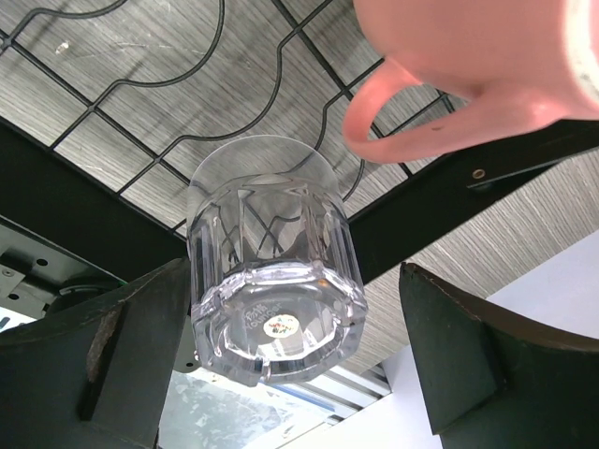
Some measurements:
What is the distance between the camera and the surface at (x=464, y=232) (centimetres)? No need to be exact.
~28 cm
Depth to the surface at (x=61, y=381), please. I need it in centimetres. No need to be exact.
~7 cm
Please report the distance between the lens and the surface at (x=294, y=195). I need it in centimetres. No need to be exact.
~15 cm
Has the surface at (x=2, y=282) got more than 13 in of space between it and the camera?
No
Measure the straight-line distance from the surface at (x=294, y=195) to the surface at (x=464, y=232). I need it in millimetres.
~179 mm
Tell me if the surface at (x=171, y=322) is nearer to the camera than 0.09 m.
No
